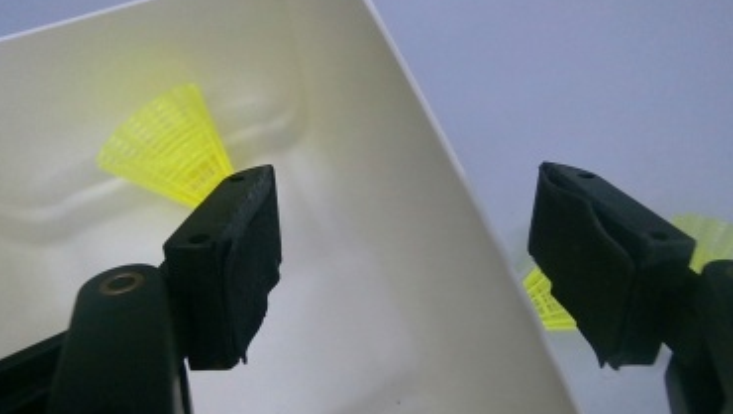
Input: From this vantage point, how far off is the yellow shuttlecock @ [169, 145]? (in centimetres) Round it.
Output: About 21 cm.
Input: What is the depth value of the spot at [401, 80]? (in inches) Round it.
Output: About 5 in.
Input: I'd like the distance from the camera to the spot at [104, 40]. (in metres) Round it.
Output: About 0.19 m.
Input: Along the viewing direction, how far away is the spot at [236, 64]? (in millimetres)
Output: About 241 mm.
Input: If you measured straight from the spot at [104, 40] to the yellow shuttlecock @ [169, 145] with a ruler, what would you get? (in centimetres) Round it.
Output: About 5 cm.
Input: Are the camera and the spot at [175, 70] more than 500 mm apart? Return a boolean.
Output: False
